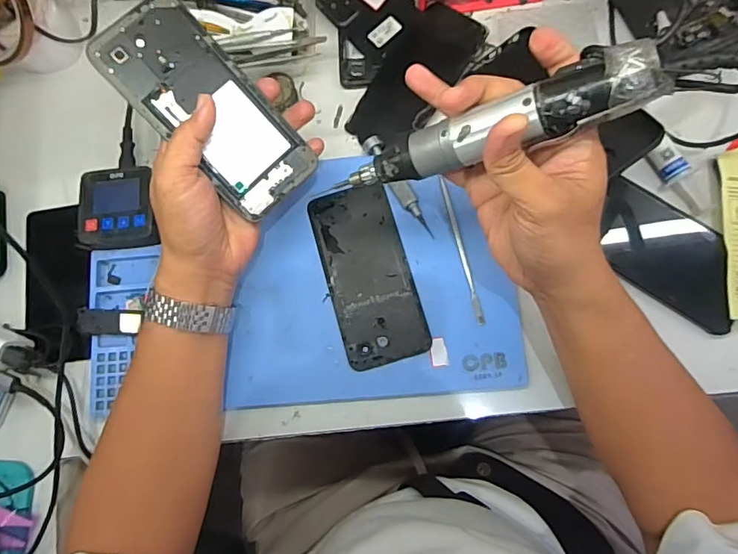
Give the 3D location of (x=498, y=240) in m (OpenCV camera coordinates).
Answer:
(0.087, -0.024, 0.333)

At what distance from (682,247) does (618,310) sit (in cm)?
45.4

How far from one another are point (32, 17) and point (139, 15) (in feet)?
0.606

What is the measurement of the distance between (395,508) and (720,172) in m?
0.436

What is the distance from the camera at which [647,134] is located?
39.2cm

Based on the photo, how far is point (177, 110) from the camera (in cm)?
35.6

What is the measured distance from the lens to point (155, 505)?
14.56 inches

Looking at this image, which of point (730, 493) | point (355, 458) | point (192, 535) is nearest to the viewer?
point (730, 493)

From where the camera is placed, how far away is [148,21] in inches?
13.75

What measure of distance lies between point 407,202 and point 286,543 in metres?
0.389

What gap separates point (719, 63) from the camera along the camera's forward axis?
0.820 feet

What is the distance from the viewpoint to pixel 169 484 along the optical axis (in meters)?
0.377

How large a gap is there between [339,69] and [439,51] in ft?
0.322

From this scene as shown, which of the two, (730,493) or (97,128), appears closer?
(730,493)

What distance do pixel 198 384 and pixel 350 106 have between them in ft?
0.950

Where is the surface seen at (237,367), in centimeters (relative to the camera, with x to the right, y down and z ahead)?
(-11.6, 8.0, 43.5)

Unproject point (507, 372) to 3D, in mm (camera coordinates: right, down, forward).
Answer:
(117, 81, 417)

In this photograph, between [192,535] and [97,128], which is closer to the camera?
[192,535]

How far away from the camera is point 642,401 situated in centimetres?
33.2

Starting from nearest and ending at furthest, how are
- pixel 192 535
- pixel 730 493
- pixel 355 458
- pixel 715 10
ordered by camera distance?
pixel 730 493 < pixel 192 535 < pixel 715 10 < pixel 355 458

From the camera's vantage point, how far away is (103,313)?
1.442 feet

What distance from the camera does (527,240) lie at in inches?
11.40
